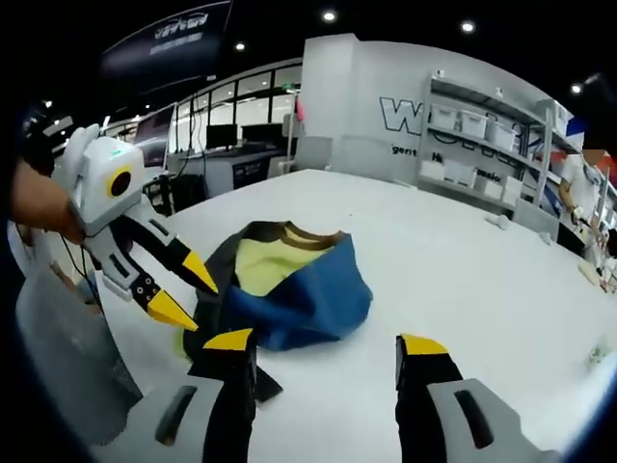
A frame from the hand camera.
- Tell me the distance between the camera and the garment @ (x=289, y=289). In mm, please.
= 200
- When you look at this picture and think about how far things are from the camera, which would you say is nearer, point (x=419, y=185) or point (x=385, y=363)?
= point (x=385, y=363)
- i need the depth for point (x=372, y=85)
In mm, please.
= 2076
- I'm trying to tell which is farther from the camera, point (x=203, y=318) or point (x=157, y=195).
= point (x=157, y=195)
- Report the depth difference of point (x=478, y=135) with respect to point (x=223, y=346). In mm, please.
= 1276
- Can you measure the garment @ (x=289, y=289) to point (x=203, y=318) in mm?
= 123
